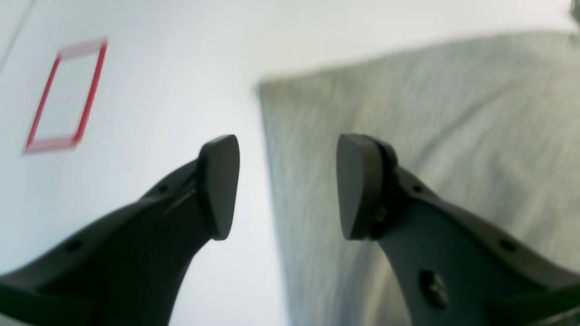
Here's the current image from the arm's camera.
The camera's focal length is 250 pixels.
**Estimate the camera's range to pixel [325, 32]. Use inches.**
12.5

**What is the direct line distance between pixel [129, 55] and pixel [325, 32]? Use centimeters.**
28.6

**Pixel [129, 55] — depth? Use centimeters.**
36.1

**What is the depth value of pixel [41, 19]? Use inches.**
17.3

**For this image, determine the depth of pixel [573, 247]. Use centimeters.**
19.3

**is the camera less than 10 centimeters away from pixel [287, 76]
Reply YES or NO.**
NO

